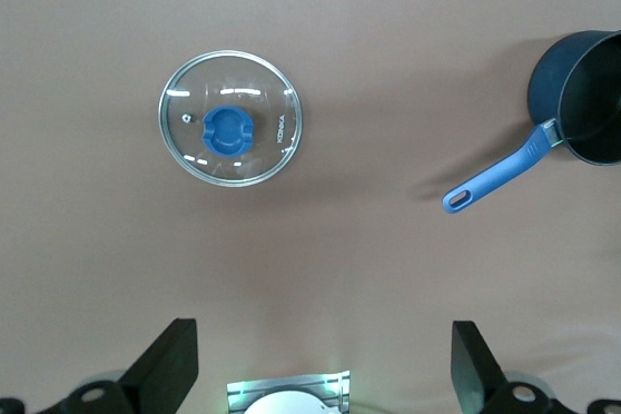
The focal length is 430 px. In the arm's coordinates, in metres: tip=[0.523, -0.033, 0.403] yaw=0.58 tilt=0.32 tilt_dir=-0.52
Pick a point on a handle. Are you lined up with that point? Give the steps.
Handle: at (544, 138)
Where the gripper would land: (295, 98)
Error right in the picture: about 0.296 m
Error up in the picture: about -0.047 m
Picture right, in the arm's axes = (cos(yaw), sin(yaw)) = (cos(0.58), sin(0.58)) = (0.836, 0.548)
Picture up, in the arm's axes = (-sin(yaw), cos(yaw)) = (-0.548, 0.836)
Move = error right * picture right + error up * picture up = 0.296 * (0.836, 0.548) + (-0.047) * (-0.548, 0.836) = (0.273, 0.123) m
Target = tip + move = (0.523, -0.033) + (0.273, 0.123) = (0.796, 0.090) m
Length of the move = sqrt(0.273^2 + 0.123^2) = 0.299 m
Lined up (within 0.02 m)? 0.299 >= 0.02, so no
